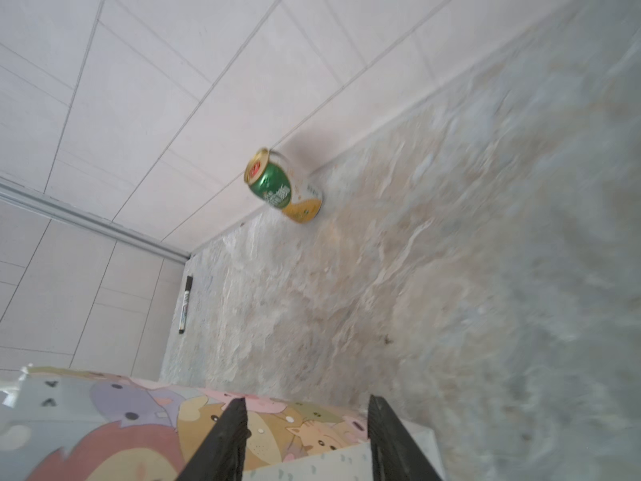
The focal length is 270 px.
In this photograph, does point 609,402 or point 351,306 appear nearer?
point 609,402

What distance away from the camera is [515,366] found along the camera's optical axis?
0.697 ft

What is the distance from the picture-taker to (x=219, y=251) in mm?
625

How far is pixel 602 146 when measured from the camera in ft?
0.771

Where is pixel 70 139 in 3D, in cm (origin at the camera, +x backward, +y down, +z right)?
(-45.5, -16.5, -43.4)

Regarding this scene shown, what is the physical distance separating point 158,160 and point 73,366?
466 mm

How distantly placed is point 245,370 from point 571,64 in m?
0.515

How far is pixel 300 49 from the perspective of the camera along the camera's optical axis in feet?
1.141

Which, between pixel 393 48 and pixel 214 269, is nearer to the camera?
pixel 393 48

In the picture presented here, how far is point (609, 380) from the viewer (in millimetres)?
181

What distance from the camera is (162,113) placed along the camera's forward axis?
0.419m

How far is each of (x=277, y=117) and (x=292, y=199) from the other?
12.9 cm

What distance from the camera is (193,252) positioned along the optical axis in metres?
0.777

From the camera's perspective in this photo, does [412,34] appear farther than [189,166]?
No

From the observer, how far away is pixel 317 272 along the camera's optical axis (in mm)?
390

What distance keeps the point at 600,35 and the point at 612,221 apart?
173mm

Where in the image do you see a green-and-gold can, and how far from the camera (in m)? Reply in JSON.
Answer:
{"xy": [283, 187], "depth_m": 0.379}

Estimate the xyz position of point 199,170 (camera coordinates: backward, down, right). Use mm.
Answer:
(-519, -124, -237)
